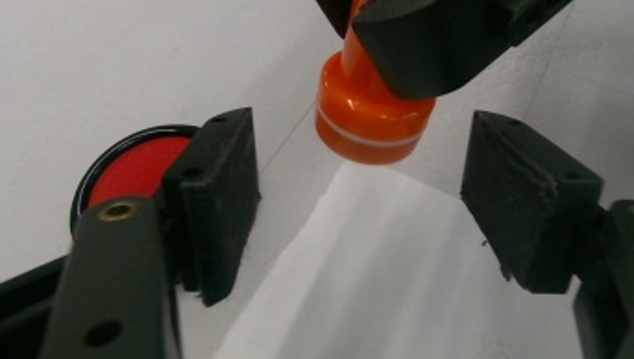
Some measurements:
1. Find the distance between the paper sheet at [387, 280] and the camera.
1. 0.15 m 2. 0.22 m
1. 0.15 m
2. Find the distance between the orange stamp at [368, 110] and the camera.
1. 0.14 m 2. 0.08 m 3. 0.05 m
2. 0.08 m
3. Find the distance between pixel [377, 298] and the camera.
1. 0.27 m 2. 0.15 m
2. 0.15 m
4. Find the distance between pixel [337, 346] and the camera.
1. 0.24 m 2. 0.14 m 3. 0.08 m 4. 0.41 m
2. 0.14 m
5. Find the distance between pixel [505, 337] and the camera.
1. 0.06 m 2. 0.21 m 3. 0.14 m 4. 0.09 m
3. 0.14 m
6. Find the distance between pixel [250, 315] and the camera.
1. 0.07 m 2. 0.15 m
2. 0.15 m
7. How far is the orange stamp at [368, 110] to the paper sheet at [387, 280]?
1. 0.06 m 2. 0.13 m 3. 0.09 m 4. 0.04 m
3. 0.09 m
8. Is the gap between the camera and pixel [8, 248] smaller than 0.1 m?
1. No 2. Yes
1. No
